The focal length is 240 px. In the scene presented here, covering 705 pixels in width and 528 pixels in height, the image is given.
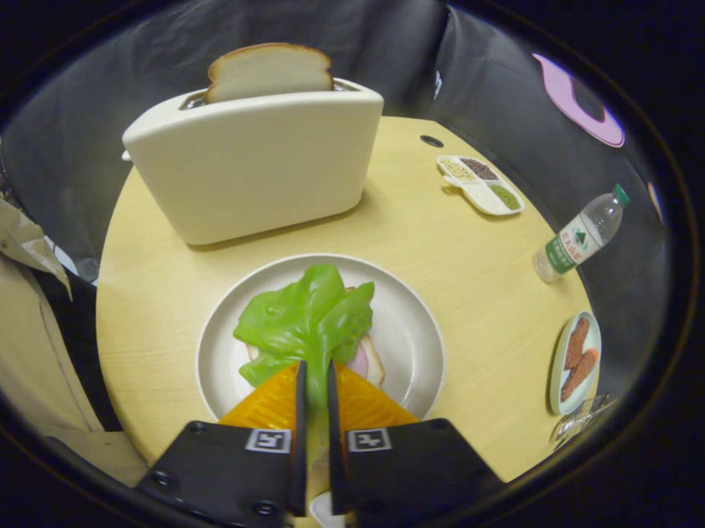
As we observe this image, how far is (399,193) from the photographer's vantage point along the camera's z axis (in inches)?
12.99

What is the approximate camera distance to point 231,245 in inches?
9.36

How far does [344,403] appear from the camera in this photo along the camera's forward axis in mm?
92

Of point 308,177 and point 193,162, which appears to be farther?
point 308,177

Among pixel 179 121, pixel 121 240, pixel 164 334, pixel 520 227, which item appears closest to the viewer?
pixel 179 121

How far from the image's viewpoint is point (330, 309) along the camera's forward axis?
14.7cm

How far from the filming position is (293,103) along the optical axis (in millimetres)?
122

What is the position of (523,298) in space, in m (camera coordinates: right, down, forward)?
(0.242, 0.050, 0.270)

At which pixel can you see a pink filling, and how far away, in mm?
[363, 362], 171 mm

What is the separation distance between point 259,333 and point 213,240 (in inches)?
5.63

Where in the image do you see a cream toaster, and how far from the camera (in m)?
(255, 165), 0.160 m

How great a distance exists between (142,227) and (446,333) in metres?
0.402

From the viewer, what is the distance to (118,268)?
0.192 m

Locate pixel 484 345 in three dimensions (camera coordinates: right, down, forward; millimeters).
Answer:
(152, 101, 229)

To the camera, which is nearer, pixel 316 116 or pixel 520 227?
pixel 316 116

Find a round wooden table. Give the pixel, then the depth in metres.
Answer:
[468, 257], 0.288 metres

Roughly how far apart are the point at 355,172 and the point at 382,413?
8.69 inches

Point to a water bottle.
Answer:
[579, 236]

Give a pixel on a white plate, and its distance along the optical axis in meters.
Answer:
[410,330], 0.207 meters

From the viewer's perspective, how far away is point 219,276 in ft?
0.709

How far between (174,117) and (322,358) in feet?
0.664

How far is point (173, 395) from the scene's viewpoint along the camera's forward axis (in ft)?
0.466

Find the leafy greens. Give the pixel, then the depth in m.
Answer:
[305, 319], 0.141 m
